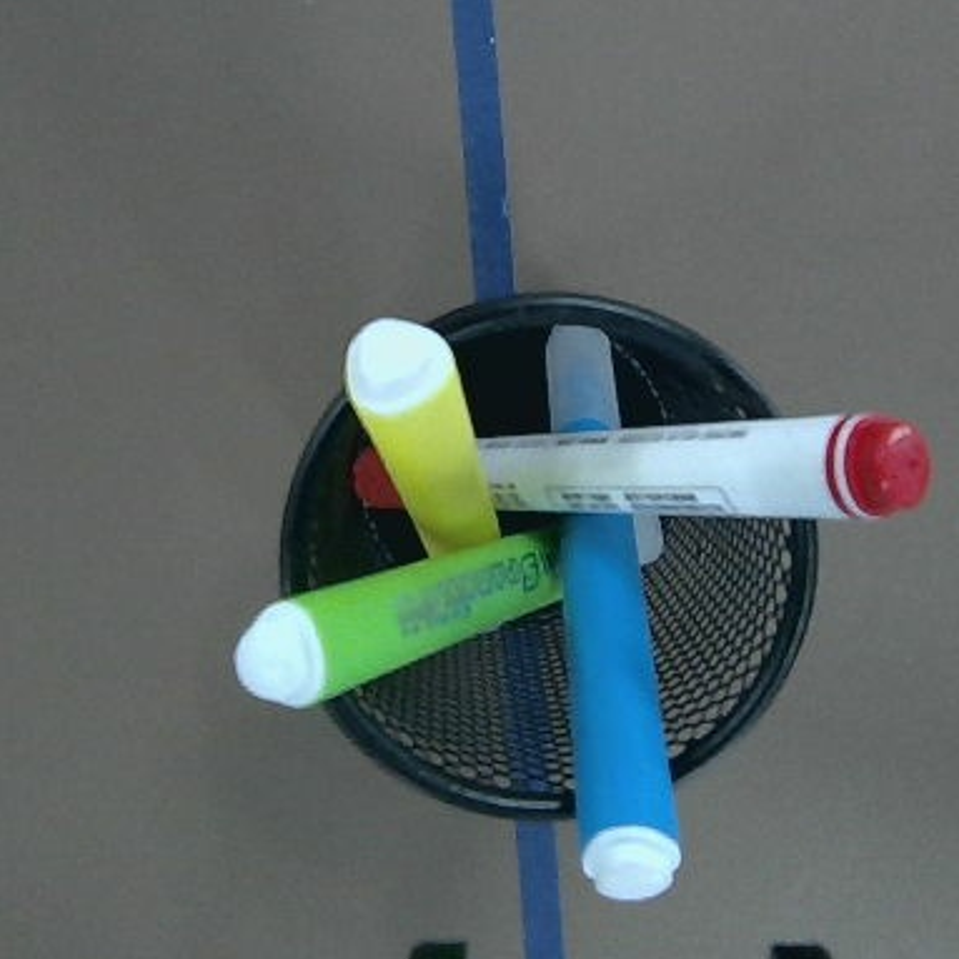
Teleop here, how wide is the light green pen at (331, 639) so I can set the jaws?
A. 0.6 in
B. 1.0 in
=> A.
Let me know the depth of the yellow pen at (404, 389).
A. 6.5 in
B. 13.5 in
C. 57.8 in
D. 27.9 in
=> A.
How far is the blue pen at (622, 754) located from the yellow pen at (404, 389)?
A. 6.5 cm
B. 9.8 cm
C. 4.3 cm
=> A.
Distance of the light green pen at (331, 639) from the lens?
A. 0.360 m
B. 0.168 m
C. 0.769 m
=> B.
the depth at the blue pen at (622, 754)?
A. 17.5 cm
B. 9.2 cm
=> A.
